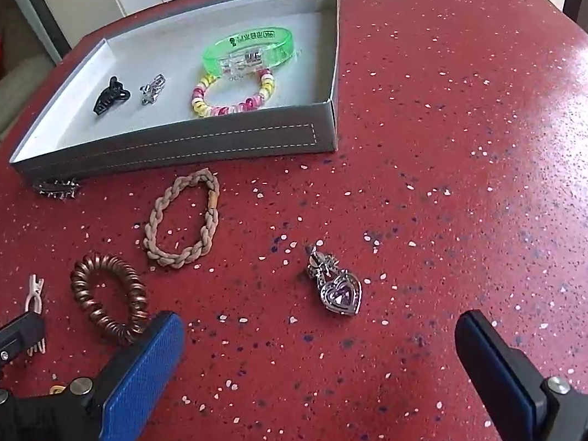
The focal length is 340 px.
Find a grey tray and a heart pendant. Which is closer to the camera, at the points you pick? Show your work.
Grey tray: pixel (99, 152), depth ≈ 19.5 cm
Heart pendant: pixel (341, 294), depth ≈ 14.3 cm
Depths: 14.3 < 19.5
Answer: heart pendant
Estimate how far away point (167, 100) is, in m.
0.247
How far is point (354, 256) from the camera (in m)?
0.157
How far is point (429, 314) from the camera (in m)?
0.137
